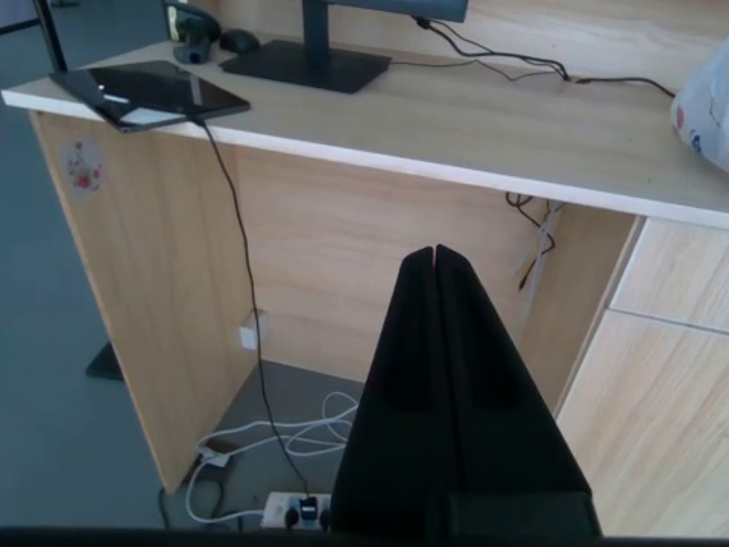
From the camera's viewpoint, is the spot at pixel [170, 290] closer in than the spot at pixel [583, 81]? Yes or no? no
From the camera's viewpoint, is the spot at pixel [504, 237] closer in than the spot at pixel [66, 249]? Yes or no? yes
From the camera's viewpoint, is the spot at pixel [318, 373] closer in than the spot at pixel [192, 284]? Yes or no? no
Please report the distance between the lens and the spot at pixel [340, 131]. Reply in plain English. Relative to the camera, the spot at pixel [340, 131] sits at a depth of 23.0 in.
